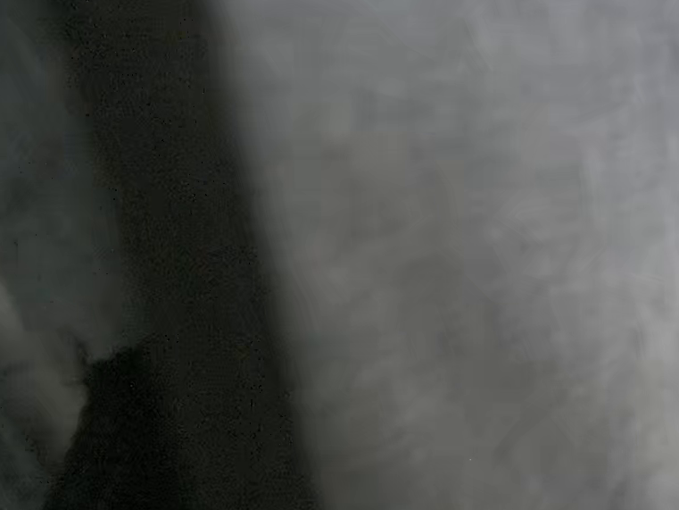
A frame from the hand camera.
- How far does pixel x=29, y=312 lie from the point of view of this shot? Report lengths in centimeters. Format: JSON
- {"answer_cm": 8.2}
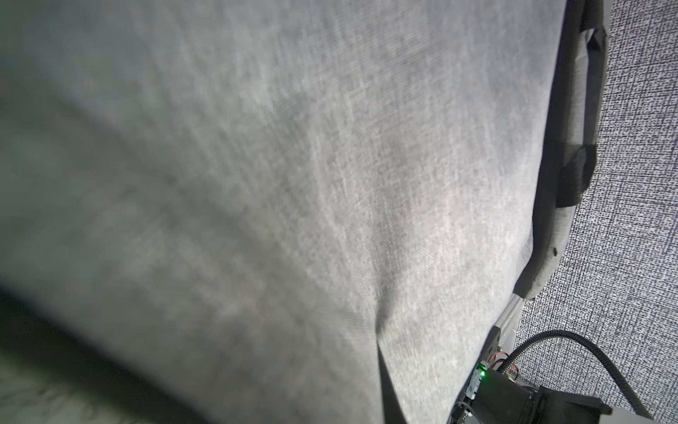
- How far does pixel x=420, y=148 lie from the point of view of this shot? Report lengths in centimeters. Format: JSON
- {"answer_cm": 7.6}
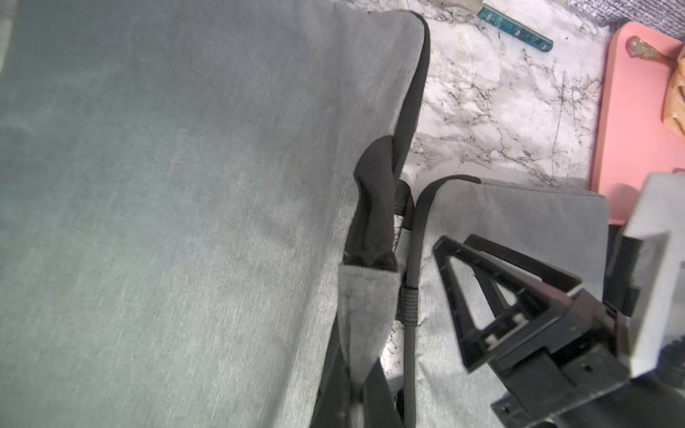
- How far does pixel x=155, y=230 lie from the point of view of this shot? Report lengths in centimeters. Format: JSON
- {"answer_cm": 18.1}
